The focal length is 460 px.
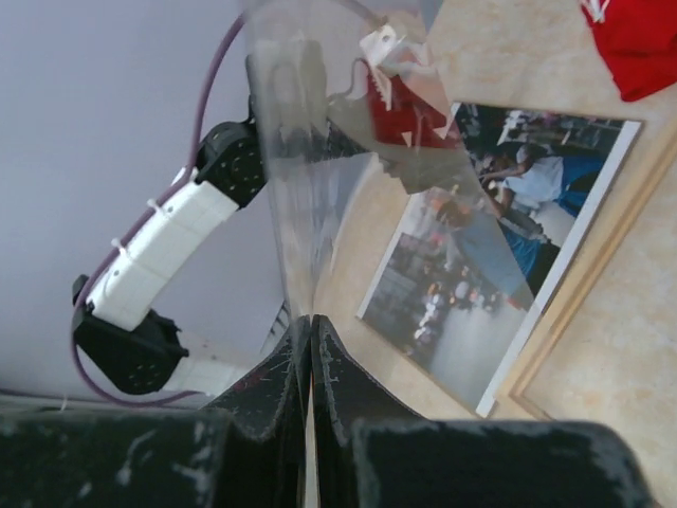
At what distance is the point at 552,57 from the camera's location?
0.646 metres

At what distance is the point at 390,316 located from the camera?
0.746m

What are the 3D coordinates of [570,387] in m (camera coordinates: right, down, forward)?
(0.260, 0.150, 0.516)

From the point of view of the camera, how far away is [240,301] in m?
0.941

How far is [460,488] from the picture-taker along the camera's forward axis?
0.031m

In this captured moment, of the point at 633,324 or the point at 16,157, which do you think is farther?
the point at 16,157

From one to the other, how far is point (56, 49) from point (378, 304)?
61.6cm

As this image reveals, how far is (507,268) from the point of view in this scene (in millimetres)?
611

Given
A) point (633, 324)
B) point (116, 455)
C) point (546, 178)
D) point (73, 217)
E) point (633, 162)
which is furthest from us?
point (73, 217)

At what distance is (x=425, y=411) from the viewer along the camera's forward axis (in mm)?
648

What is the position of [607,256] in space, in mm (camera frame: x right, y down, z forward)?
(305, 3, 524)

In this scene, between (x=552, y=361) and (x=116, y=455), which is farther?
(x=552, y=361)

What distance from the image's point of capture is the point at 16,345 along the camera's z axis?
742mm

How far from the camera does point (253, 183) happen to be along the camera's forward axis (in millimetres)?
456

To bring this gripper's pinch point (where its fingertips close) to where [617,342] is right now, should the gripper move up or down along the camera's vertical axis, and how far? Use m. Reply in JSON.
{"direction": "down", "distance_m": 0.073}

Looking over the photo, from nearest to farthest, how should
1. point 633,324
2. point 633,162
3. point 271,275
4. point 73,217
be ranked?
1. point 633,324
2. point 633,162
3. point 73,217
4. point 271,275

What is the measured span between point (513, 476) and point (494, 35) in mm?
833

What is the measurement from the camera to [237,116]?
31.57 inches

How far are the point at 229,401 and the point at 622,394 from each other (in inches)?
20.46

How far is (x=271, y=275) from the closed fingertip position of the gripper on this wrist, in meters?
0.823

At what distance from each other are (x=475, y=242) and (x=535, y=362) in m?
0.186

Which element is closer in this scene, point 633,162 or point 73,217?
point 633,162

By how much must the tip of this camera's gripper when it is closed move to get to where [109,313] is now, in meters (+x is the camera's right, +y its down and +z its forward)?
(-0.234, 0.042, 0.325)

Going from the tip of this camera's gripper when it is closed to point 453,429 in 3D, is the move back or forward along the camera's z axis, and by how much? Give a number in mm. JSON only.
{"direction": "back", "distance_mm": 115}

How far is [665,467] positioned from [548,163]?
0.363 meters

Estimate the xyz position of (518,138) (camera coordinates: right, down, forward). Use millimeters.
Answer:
(253, -163, 650)

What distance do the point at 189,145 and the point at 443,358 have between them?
0.538 m
